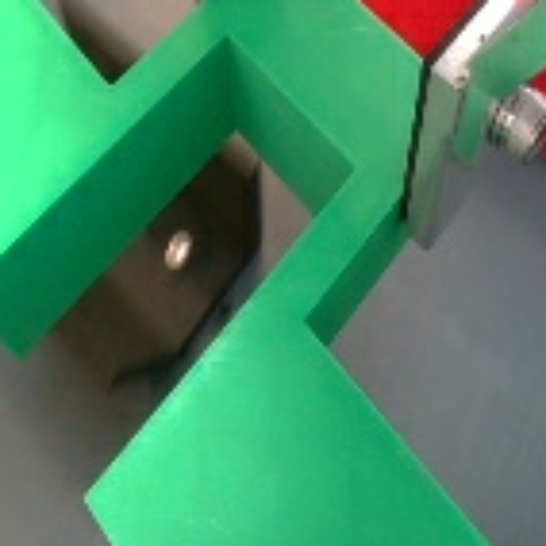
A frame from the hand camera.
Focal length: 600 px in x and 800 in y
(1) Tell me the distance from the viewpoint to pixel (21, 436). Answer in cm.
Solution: 25.0 centimeters, roughly.
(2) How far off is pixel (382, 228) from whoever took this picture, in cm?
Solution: I'd estimate 14.1 centimeters.
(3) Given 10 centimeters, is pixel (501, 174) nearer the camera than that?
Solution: No
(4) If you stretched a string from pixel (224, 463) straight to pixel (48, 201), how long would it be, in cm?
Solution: ~6.3 centimeters
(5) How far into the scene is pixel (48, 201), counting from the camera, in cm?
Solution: I'd say 14.1 centimeters.
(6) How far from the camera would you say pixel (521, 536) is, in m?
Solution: 0.234 meters, roughly.
